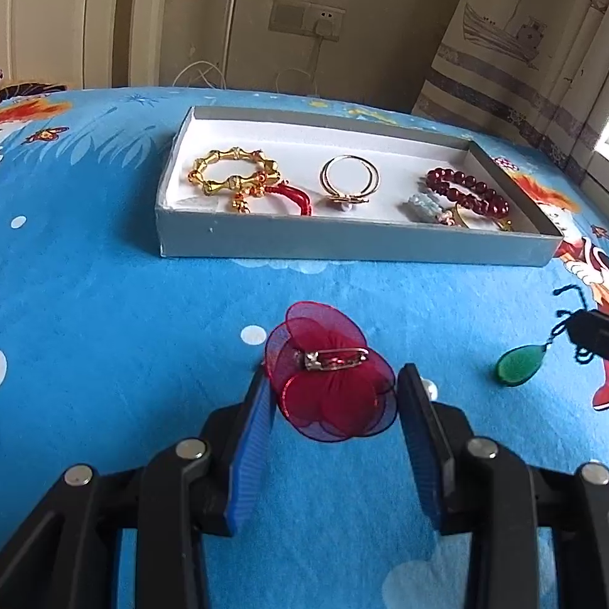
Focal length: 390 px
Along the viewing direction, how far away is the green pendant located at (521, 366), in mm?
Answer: 186 millimeters
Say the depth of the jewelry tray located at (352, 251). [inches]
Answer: 9.2 inches
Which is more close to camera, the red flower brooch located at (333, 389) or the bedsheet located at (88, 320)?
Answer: The red flower brooch
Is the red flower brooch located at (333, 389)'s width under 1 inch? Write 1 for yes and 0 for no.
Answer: 0
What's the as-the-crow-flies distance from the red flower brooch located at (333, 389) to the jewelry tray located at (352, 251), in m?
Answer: 0.128 meters
